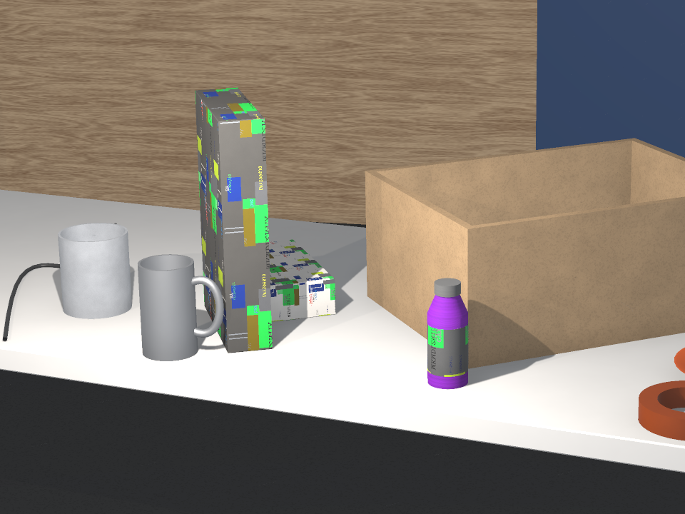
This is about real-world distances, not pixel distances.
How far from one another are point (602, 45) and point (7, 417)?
1.669 metres

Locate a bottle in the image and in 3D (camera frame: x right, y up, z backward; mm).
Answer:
(447, 337), at (118, -90, -2042)

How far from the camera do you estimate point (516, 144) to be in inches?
205.05

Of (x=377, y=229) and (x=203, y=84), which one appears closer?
(x=377, y=229)

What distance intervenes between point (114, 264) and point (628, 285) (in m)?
0.647

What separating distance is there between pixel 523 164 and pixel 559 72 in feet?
6.898

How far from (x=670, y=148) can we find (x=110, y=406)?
148.7 cm

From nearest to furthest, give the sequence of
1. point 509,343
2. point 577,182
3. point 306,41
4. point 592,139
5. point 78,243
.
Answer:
1. point 509,343
2. point 78,243
3. point 577,182
4. point 592,139
5. point 306,41

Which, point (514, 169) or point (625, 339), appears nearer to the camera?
point (625, 339)

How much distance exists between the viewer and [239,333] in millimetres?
2184

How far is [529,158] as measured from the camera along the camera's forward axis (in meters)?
2.414

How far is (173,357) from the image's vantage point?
2166 mm

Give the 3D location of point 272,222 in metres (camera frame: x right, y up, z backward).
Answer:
(-0.106, 0.052, -2.736)

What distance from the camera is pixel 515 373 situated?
6.910ft

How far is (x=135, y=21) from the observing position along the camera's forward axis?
17.667 feet

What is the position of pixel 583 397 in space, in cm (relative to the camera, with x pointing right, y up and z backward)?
(26.9, -15.7, -202.7)

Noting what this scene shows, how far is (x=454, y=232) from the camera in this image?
6.908 ft

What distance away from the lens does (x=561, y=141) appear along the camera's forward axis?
4.517 meters
